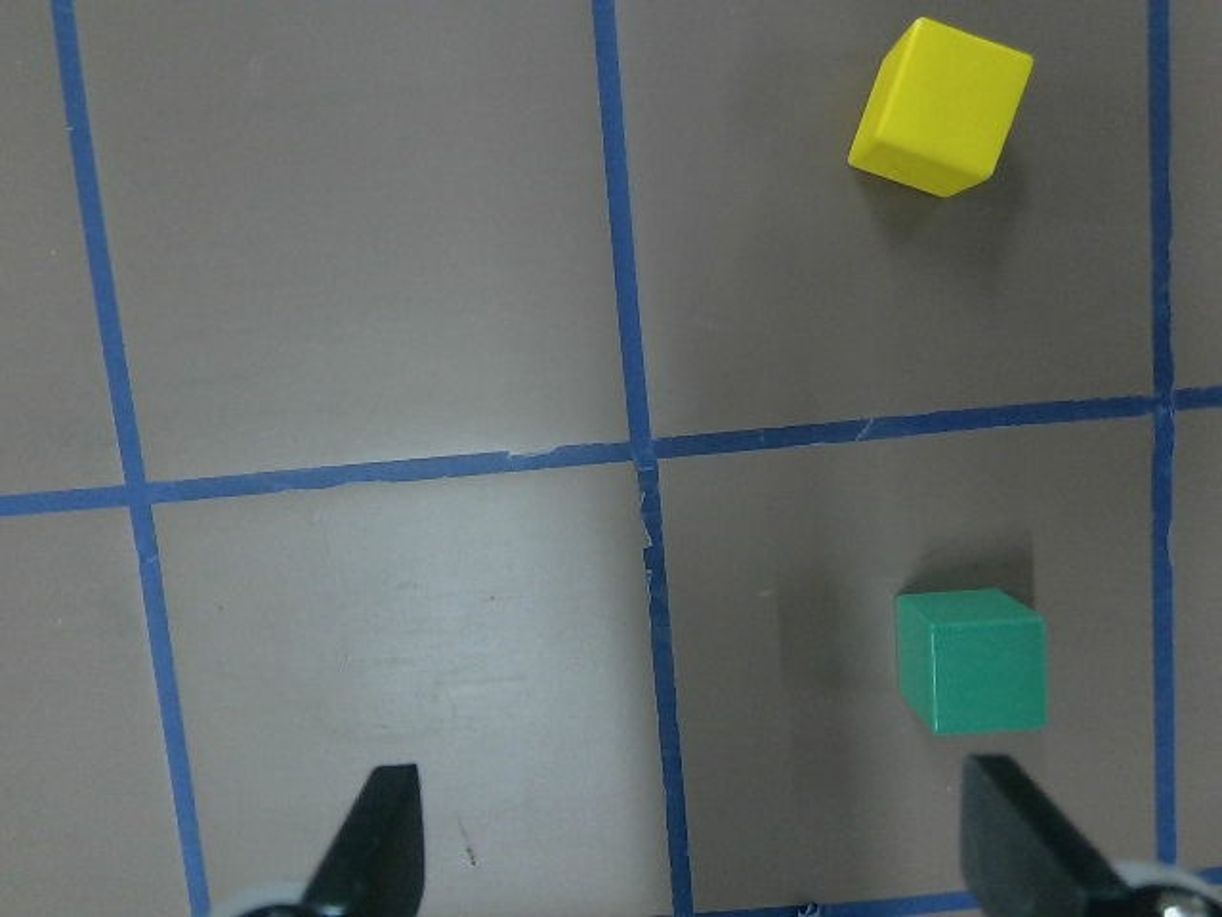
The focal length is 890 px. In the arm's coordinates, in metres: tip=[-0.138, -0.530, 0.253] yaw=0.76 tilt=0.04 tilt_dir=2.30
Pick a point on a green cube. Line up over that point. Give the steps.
Green cube: at (972, 660)
Spot straight below the gripper: (646, 543)
Error right in the picture ≈ 0.135 m
Error up in the picture ≈ -0.044 m
Picture right, in the arm's axes = (cos(yaw), sin(yaw)) = (cos(0.76), sin(0.76)) = (0.725, 0.689)
Picture up, in the arm's axes = (-sin(yaw), cos(yaw)) = (-0.689, 0.725)
Move = error right × picture right + error up × picture up = 0.135 × (0.725, 0.689) + (-0.044) × (-0.689, 0.725) = (0.128, 0.061) m
Target = tip + move = (-0.138, -0.530) + (0.128, 0.061) = (-0.010, -0.469) m
Distance to move = √(0.128² + 0.061²) = 0.142 m
Lined up before the move (within 0.02 m)? 0.142 ≥ 0.02, so no
